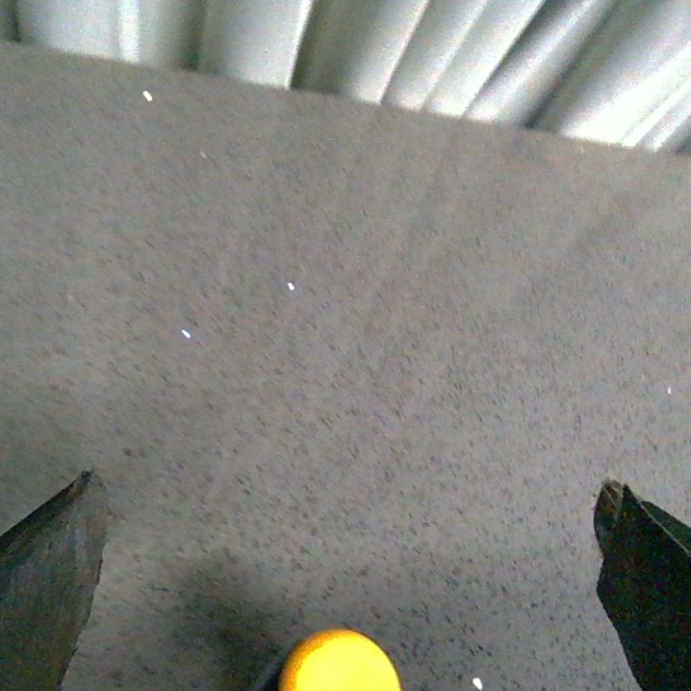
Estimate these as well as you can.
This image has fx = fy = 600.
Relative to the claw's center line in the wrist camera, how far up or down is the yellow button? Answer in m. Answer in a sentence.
It's 0.092 metres down.
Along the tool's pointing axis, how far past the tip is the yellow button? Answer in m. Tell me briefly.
Roughly 0.026 metres.
